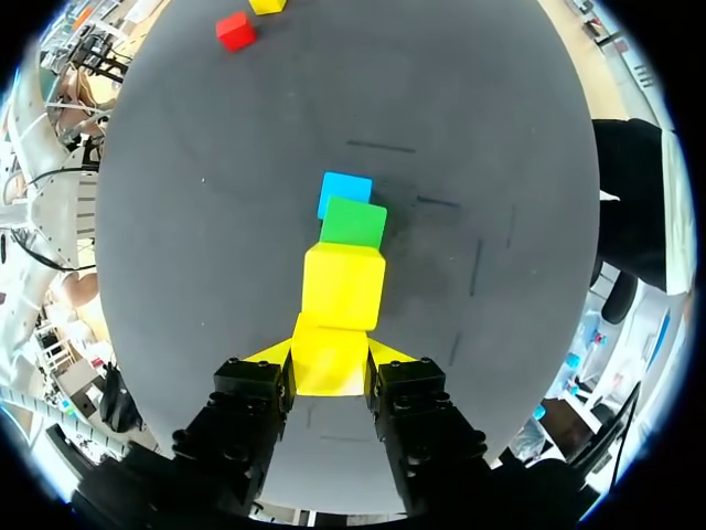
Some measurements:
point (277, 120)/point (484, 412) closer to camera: point (277, 120)
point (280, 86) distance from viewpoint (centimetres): 15.4
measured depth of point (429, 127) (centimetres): 15.4
